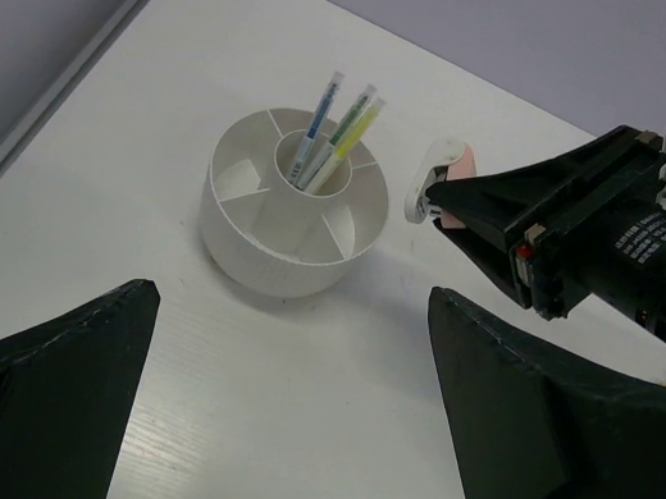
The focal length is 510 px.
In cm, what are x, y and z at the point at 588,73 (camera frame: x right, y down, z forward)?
(33.5, -23.2, 66.6)

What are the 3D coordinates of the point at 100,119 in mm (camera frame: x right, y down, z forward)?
(-222, -124, 464)

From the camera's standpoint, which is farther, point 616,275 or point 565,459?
point 616,275

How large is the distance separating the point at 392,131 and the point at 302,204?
0.866ft

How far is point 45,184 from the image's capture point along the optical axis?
16.42 inches

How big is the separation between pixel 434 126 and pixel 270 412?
0.400 metres

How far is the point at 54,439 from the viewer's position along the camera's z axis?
3.63 inches

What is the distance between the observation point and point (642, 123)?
70.7 centimetres

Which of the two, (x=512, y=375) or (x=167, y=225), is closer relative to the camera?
(x=512, y=375)

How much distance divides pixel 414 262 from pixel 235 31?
0.340 meters

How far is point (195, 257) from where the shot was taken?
437 mm

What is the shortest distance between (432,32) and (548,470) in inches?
26.92

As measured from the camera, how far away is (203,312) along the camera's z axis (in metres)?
0.418

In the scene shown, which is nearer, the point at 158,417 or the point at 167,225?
the point at 158,417

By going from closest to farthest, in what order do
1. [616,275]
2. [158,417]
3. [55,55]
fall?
[616,275] → [158,417] → [55,55]

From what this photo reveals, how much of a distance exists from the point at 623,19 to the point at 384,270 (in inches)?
16.77

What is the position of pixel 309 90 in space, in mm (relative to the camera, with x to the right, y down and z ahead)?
(-28, -184, 576)

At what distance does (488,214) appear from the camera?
30.3 centimetres

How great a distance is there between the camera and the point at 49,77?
0.491 metres

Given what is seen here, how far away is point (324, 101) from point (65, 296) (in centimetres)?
25.1

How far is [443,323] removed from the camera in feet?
0.440

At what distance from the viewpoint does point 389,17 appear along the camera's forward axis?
667 millimetres

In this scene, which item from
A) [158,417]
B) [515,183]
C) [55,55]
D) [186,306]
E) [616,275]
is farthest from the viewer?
[55,55]
